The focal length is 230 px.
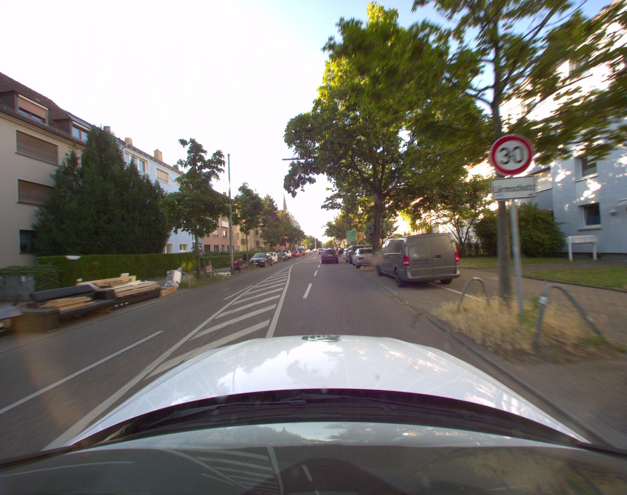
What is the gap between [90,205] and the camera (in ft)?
47.3

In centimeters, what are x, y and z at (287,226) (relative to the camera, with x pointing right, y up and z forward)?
(-569, 363, 4463)

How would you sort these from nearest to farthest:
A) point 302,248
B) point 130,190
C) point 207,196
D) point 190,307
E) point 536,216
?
point 190,307
point 207,196
point 536,216
point 130,190
point 302,248

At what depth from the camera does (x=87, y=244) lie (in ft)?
47.4

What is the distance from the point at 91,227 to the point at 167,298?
9590 millimetres

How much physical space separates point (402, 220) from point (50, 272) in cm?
4441

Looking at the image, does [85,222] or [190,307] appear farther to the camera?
[85,222]

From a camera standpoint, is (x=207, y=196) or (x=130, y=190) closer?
(x=207, y=196)

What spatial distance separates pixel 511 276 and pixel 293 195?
11193 millimetres

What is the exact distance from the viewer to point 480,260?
14.3m

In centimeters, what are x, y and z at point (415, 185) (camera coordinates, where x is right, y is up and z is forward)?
(246, 150, 589)

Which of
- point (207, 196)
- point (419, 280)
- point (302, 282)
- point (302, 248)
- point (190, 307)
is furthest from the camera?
point (302, 248)

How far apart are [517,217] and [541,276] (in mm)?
8695

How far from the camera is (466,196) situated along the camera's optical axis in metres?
11.8

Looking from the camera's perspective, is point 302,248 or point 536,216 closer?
point 536,216

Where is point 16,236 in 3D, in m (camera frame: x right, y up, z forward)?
(-17.92, 0.57, 13.95)

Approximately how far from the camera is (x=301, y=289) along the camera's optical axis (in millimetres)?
8762

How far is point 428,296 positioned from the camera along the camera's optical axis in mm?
6735

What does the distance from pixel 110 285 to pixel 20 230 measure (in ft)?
43.1

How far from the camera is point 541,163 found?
14.5 ft

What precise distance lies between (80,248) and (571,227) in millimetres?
29029

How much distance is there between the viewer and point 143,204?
16.9m

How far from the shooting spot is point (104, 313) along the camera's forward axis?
715 centimetres
